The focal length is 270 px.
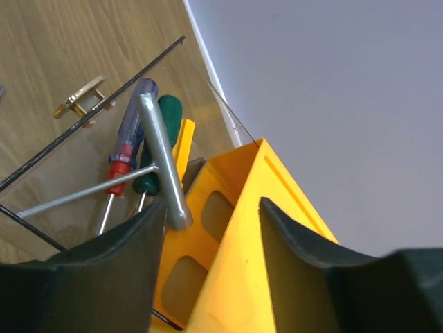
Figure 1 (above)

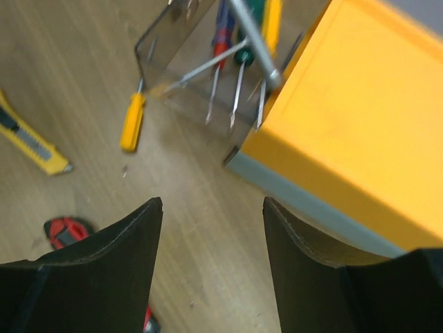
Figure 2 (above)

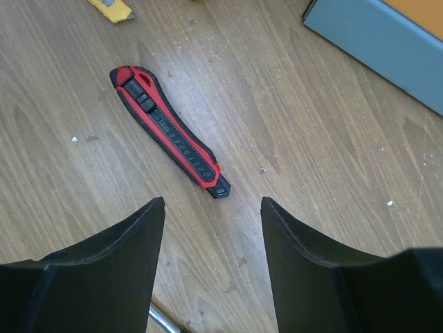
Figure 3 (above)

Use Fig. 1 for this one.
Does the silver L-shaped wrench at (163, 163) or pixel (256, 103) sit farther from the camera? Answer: pixel (256, 103)
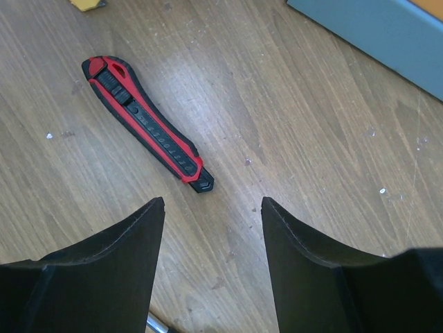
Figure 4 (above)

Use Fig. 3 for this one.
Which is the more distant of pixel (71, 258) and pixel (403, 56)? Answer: pixel (403, 56)
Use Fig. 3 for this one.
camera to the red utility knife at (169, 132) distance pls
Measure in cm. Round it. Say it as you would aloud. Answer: twenty-six centimetres
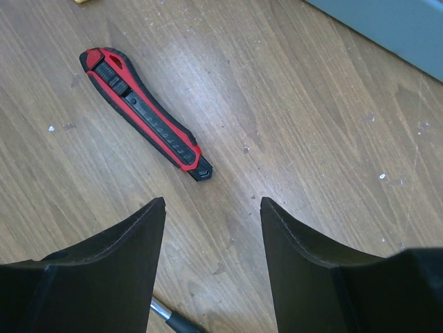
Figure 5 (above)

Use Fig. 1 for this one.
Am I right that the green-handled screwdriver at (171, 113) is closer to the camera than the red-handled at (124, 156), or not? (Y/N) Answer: N
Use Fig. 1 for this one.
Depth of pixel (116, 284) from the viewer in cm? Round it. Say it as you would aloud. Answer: eight centimetres
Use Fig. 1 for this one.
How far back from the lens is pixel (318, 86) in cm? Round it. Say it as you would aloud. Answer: thirty-nine centimetres
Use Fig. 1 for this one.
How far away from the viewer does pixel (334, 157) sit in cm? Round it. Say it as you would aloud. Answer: thirty-nine centimetres
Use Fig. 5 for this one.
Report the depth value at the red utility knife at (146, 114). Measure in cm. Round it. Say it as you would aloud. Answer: twenty-five centimetres
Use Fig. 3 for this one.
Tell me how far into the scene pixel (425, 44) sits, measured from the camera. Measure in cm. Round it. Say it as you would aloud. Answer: twenty-two centimetres
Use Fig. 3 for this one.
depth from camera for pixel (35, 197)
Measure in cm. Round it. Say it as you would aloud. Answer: twenty-six centimetres
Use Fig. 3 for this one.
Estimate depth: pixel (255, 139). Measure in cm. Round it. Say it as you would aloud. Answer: twenty-eight centimetres
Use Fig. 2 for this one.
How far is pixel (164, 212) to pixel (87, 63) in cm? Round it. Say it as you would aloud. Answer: twenty centimetres
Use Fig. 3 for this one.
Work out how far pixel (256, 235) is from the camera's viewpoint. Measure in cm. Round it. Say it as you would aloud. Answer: twenty-seven centimetres
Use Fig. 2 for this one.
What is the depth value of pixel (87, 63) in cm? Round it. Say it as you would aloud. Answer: thirty-three centimetres
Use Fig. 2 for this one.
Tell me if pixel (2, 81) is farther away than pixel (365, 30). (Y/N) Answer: Y
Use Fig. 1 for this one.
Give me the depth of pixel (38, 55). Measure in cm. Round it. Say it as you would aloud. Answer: twenty-six centimetres
